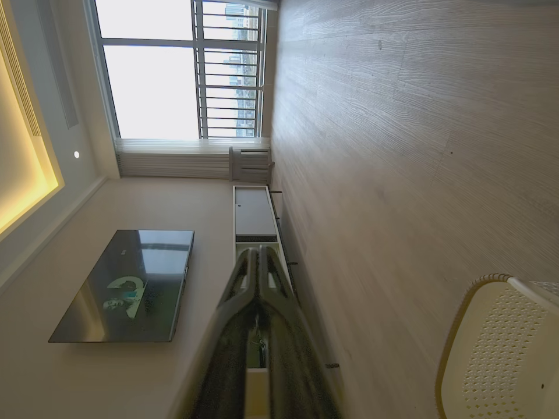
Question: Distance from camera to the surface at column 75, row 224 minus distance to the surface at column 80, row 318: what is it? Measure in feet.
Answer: Around 3.3 ft deeper.

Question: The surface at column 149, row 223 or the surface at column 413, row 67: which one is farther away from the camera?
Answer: The surface at column 149, row 223 is farther.

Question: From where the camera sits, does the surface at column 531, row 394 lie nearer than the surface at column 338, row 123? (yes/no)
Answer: yes

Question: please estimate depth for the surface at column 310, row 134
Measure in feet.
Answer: 6.2 ft, roughly.

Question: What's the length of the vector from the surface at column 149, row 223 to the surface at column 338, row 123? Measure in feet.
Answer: approx 7.1 ft

